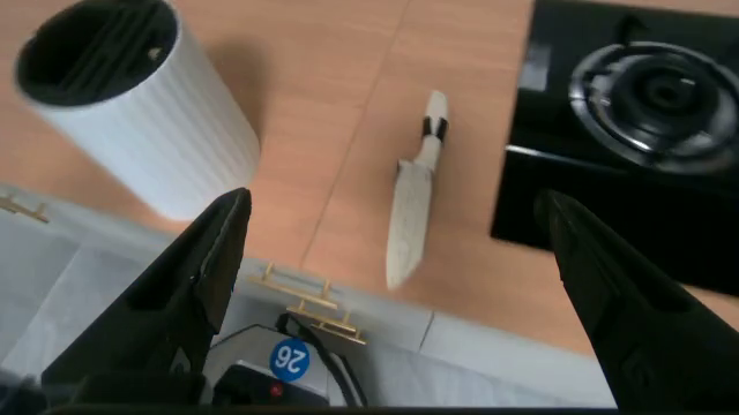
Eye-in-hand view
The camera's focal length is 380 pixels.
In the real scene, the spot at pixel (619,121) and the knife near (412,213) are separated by 12 in, point to point.
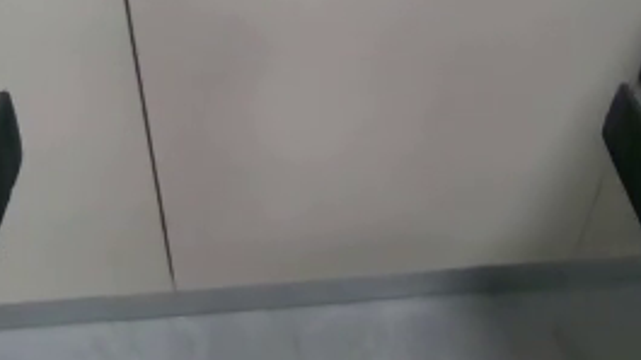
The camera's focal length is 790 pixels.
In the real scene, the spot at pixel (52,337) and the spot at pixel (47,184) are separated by 12 in, point to point.
